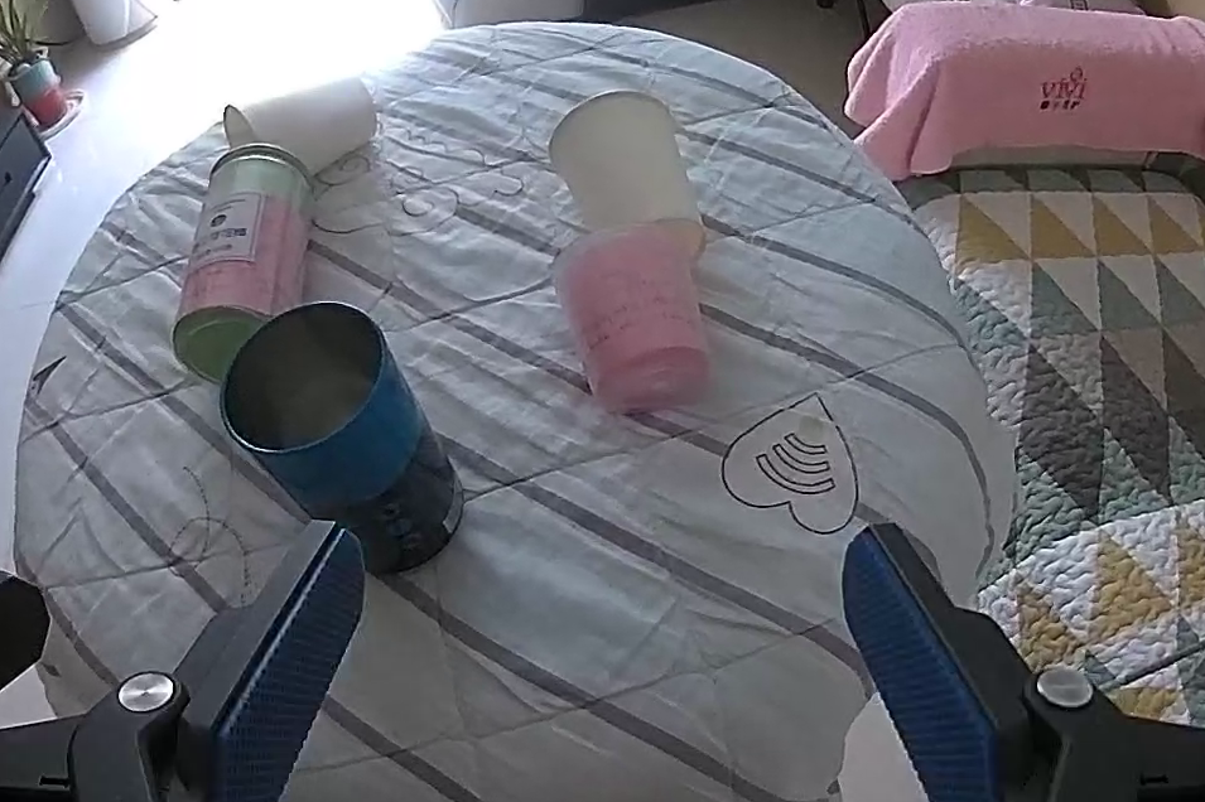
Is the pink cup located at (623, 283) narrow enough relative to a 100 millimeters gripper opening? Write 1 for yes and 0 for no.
1

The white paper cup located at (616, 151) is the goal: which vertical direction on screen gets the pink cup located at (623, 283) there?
Up.

